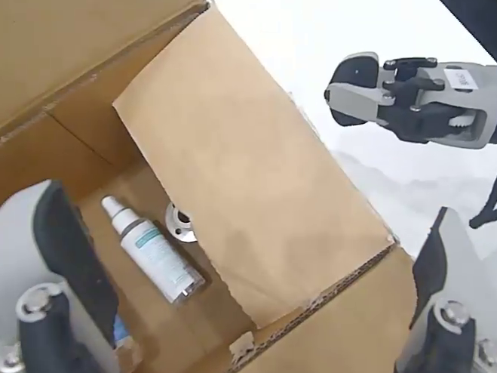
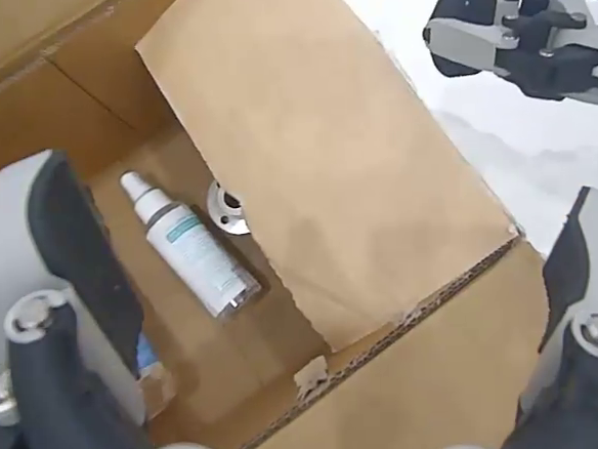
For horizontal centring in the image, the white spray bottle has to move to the right.
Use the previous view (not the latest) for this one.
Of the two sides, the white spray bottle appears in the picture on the left.
